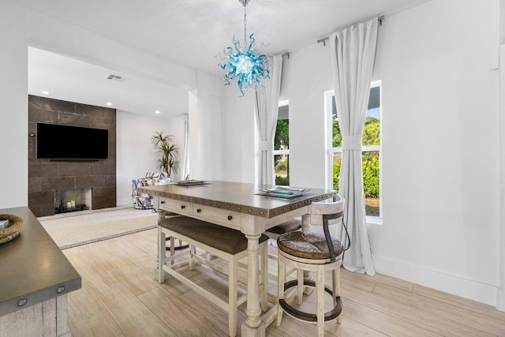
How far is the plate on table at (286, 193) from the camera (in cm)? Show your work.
Opposite edges: (261, 190), (306, 194)
Actual size ≈ 32.3 cm
Apparent size = √((306 − 261)² + (194 − 190)²) = 45 px
Focal length ≈ 230 px
Distance from the camera = focal length × actual size / apparent size = 230 × 32.3 / 45 = 165.1 cm
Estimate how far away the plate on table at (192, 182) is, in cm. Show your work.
Opposite edges: (176, 183), (209, 183)
Actual size ≈ 34.8 cm
Apparent size = 209 − 176 = 33 px
Distance from the camera = focal length × actual size / apparent size = 230 × 34.8 / 33 = 242.5 cm
